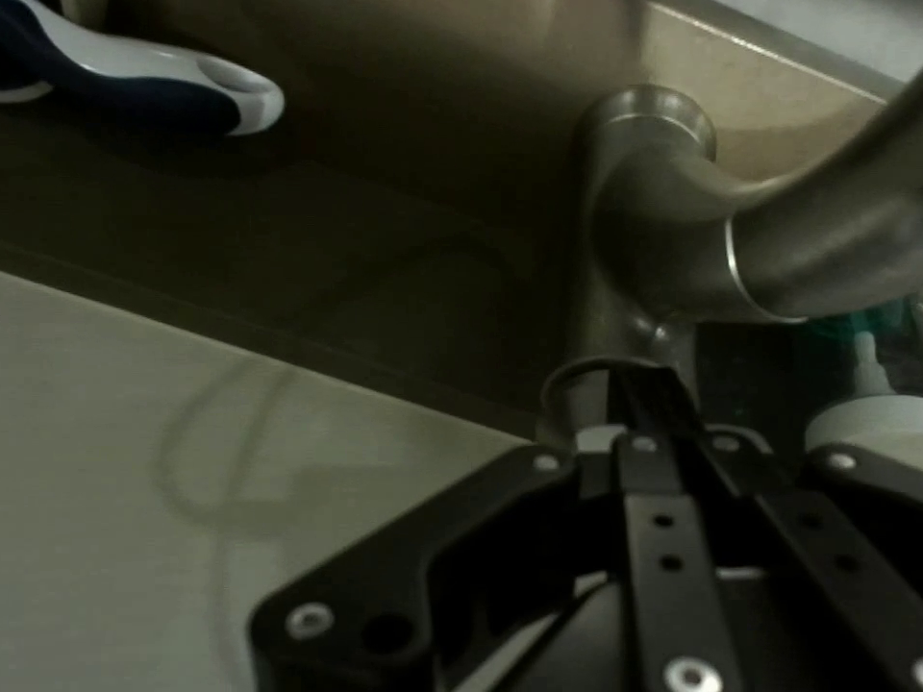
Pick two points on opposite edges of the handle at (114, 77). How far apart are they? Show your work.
Real span ≈ 2.8 cm
Edges: (105, 108), (127, 38)
Apparent span = √((127 − 105)² + (108 − 38)²) = 73 px
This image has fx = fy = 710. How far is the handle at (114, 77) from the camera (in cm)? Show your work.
Distance = focal length × real span / apparent span = 710 × 2.8 / 73 = 27.2 cm
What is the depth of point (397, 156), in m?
0.339
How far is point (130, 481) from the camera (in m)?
0.269
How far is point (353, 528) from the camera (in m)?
0.286
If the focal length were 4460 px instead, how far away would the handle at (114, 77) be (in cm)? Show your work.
Distance = focal length × real span / apparent span = 4460 × 2.8 / 73 = 171.1 cm
